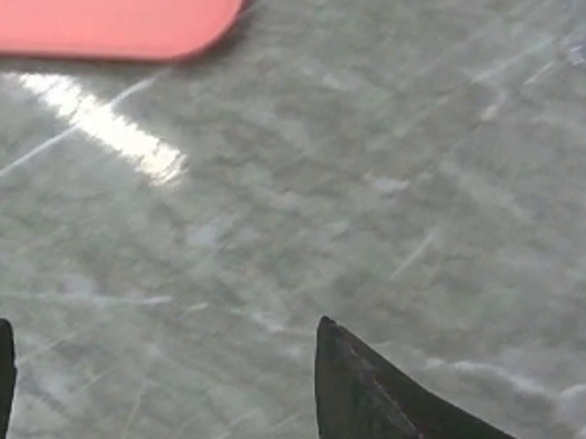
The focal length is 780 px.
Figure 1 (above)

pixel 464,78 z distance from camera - 33.0 centimetres
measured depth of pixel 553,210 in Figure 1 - 32.4 centimetres
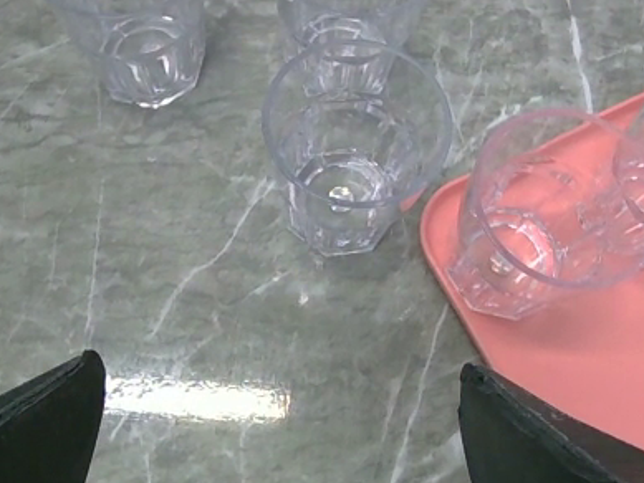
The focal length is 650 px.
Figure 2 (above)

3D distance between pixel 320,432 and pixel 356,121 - 17.3 centimetres
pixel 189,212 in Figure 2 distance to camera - 36.4 centimetres
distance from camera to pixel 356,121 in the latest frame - 37.4 centimetres
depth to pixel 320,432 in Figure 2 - 32.6 centimetres
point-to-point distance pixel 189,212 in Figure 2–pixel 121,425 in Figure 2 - 12.1 centimetres
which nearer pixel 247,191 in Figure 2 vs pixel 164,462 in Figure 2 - Pixel 164,462 in Figure 2
